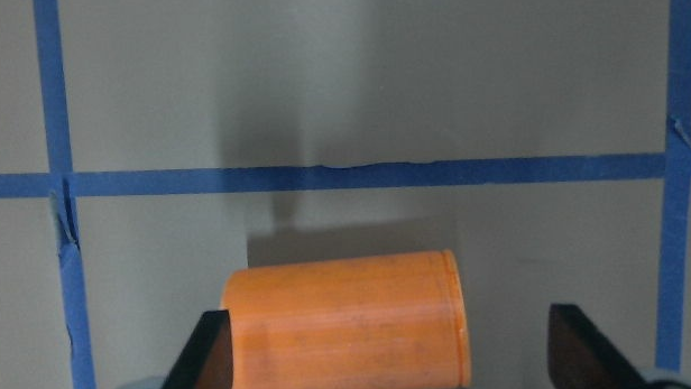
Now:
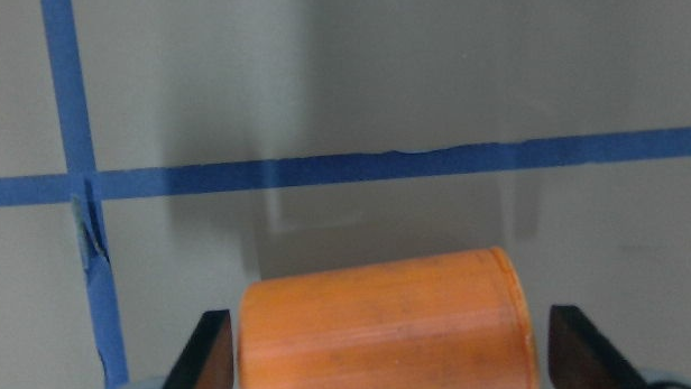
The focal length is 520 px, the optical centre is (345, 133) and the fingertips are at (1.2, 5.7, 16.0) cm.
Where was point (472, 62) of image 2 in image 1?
[389, 93]
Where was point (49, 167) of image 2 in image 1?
[34, 167]
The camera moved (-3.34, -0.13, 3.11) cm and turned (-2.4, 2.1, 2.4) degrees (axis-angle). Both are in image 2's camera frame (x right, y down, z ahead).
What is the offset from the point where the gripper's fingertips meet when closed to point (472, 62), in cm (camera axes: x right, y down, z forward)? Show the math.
In image 1: (389, 93)
Lens distortion: small
Without the rotation = (389, 93) rotated by (2.4, -2.1, -2.4) degrees = (368, 70)
Shift in x = 368 − 472 = -104 px
Pixels from centre = 368 − 345 = 23 px
Depth = (focal length × move right − pixels from centre × move ahead) ÷ shift = (520 × (-3.34) − 23 × 3.11) ÷ (-104) = (-1736.8 − 71.53) ÷ (-104) = -1808.33 ÷ (-104) = 17.4 cm
Right of the camera = (x − centre x) × depth ÷ focal length = (472 − 345) × 17.4 ÷ 520 = 4.2 cm
Down from the camera = (y − centre y) × depth ÷ focal length = (62 − 133) × 17.4 ÷ 520 = -2.4 cm
From the fingertips = (right, down, depth) − fingertips = (4.2, -2.4, 17.4) − (1.2, 5.7, 16.0) = (3.0, -8.1, 1.4) cm
Would the fingertips close on that exact spot? no
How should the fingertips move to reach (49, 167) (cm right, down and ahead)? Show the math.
In image 1: (34, 167)
Lens distortion: small
Without the rotation = (34, 167) rotated by (2.4, -2.1, -2.4) degrees = (10, 159)
Shift in x = 10 − 49 = -39 px
Pixels from centre = 10 − 345 = -335 px
Depth = (focal length × move right − pixels from centre × move ahead) ÷ shift = (520 × (-3.34) − (-335) × 3.11) ÷ (-39) = (-1736.8 − (-1041.85)) ÷ (-39) = -694.95 ÷ (-39) = 17.8 cm
Right of the camera = (x − centre x) × depth ÷ focal length = (49 − 345) × 17.8 ÷ 520 = -10.1 cm
Down from the camera = (y − centre y) × depth ÷ focal length = (167 − 133) × 17.8 ÷ 520 = 1.2 cm
From the fingertips = (right, down, depth) − fingertips = (-10.1, 1.2, 17.8) − (1.2, 5.7, 16.0) = (-11.3, -4.5, 1.8) cm
Would the fingertips close on that exact spot? no
